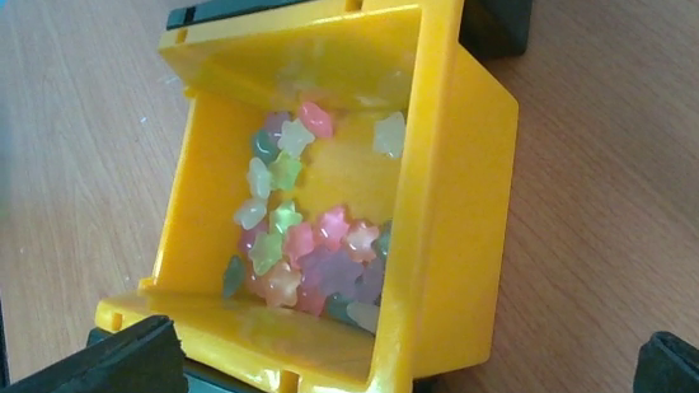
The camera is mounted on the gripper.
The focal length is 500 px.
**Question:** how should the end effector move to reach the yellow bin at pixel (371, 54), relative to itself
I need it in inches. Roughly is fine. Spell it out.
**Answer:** One inch to the left; one inch up; four inches forward.

